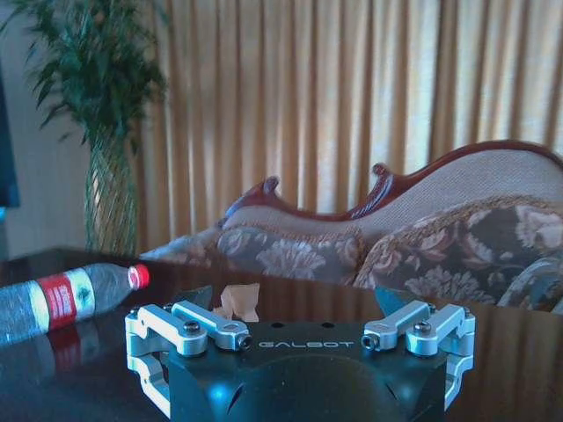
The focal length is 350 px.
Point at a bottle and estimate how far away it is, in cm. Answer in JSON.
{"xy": [36, 307], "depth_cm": 40.9}
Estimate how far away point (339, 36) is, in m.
2.122
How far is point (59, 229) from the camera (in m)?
2.664
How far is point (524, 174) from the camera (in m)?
1.407
